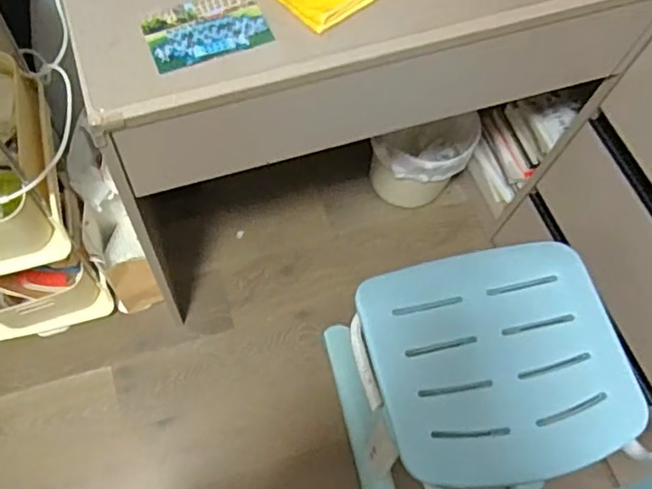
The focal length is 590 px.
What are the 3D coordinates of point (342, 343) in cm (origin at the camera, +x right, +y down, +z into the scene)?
(3.1, 22.2, 133.7)

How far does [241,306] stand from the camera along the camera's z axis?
4.489 ft

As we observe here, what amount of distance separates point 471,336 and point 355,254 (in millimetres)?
552

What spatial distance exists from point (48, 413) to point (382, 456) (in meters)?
0.734

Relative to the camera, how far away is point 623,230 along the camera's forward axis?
109.6 centimetres

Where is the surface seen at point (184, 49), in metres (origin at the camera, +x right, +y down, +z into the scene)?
(-0.177, -0.242, 0.723)

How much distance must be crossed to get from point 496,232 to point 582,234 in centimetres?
29.1

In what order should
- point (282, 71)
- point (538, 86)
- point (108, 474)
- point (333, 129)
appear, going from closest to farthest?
point (282, 71), point (333, 129), point (538, 86), point (108, 474)

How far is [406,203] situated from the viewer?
59.14 inches

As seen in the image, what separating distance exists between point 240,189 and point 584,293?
856 mm

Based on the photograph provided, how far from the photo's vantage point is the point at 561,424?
3.005ft

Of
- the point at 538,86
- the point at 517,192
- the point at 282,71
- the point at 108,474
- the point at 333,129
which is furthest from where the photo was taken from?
the point at 517,192

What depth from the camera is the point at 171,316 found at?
1.332 m

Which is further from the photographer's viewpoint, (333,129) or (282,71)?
(333,129)

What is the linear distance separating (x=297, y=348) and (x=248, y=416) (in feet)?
0.619

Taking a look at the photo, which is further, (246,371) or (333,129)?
(246,371)

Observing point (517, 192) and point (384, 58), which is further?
point (517, 192)

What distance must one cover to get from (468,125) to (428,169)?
6.68 inches

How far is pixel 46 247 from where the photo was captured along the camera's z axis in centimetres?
102.9

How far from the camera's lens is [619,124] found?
3.363 feet

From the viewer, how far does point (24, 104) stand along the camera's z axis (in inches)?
40.13

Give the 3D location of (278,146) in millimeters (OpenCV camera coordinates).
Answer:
(-70, -139, 846)

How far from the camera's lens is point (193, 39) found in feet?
2.399
